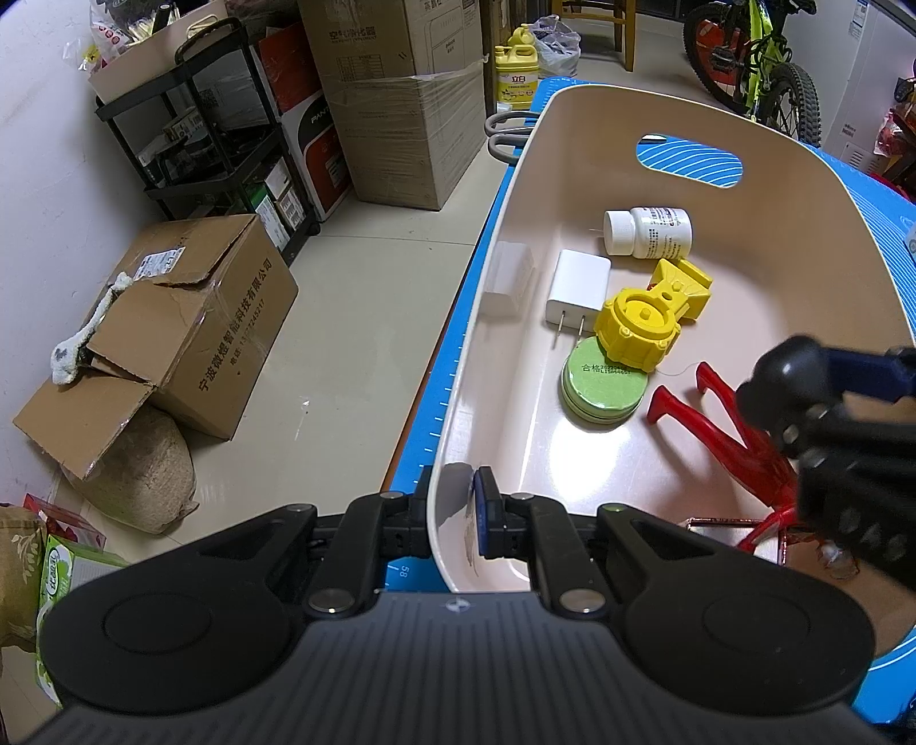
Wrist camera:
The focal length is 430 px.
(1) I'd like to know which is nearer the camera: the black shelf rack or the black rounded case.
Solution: black rounded case
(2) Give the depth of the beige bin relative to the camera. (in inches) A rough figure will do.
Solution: 8
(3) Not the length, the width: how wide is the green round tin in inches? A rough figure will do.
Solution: 2
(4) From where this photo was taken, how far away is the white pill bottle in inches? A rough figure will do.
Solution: 10
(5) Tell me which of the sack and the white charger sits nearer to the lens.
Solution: white charger
